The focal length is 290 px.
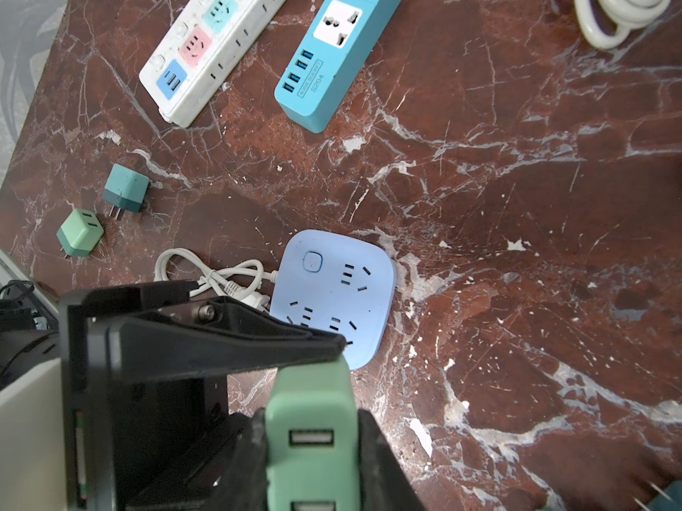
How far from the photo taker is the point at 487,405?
0.764 feet

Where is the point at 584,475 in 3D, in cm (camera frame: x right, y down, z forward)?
(16.4, 14.0, 21.6)

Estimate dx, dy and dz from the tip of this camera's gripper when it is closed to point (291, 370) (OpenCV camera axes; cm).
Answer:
(-0.5, -1.5, 0.2)

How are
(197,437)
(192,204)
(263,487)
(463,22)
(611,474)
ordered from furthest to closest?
(192,204), (463,22), (611,474), (197,437), (263,487)

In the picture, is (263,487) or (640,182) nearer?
(263,487)

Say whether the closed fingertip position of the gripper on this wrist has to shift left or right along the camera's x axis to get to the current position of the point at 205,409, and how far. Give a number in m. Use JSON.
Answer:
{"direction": "left", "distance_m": 0.056}

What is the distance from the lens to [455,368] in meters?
0.24

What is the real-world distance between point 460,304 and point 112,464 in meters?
0.23

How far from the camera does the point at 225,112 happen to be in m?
0.32

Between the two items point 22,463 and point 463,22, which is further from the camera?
point 463,22

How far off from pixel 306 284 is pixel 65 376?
0.547 ft

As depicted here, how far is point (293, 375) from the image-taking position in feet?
0.30

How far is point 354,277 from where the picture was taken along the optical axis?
0.24 m

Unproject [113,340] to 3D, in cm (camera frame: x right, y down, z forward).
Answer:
(-8.0, 2.8, 9.2)

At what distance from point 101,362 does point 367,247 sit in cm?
18.1

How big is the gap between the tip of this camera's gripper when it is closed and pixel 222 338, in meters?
0.04

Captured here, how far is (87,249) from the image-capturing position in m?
0.35

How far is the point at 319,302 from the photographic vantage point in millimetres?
241

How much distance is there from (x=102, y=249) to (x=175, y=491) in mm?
368

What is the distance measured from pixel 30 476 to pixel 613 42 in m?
0.38

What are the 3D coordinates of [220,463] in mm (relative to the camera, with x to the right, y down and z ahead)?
(-53, 85, 120)

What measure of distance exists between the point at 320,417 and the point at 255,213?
25.1cm

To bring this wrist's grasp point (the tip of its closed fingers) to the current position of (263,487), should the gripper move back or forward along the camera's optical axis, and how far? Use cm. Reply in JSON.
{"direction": "back", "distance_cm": 2.4}

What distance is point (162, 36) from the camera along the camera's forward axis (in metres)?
0.36

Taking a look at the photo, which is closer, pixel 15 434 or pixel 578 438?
pixel 15 434

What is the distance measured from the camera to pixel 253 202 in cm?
30.0

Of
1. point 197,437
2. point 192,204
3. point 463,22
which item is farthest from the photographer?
point 192,204
